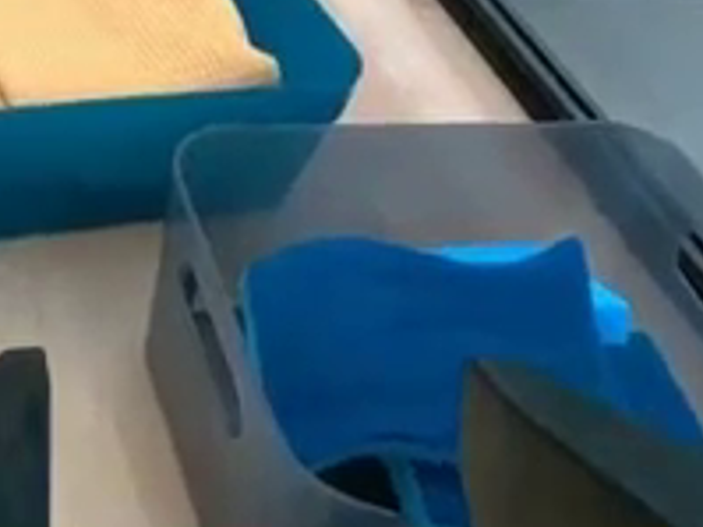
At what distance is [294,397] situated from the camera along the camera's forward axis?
32.7 centimetres

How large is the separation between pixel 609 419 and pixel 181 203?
0.249 m

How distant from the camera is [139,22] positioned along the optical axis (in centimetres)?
43.0

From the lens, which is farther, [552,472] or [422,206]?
[422,206]

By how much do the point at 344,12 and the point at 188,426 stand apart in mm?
299

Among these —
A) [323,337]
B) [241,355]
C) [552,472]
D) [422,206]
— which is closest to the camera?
[552,472]

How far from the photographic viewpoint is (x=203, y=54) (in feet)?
1.427

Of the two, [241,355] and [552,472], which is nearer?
[552,472]

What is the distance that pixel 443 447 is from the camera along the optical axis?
0.331m

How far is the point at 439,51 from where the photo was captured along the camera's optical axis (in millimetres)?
589

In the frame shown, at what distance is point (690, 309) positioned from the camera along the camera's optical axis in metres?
0.423

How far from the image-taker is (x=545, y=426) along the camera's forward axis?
92 millimetres

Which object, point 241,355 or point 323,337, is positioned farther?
point 323,337

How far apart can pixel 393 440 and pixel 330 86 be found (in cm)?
16.1

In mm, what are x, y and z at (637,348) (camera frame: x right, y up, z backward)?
(86, -26, -375)

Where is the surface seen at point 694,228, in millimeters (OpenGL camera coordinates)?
(118, 13, -427)

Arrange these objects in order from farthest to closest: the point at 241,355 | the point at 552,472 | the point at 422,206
the point at 422,206, the point at 241,355, the point at 552,472

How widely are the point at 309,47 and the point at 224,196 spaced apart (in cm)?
11.0

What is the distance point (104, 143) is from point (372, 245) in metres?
0.107

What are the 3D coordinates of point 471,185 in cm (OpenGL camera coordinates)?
(4.0, 2.8, -41.7)

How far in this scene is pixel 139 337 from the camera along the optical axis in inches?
15.51

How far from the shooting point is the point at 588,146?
42.9 centimetres

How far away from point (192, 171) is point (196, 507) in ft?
0.339
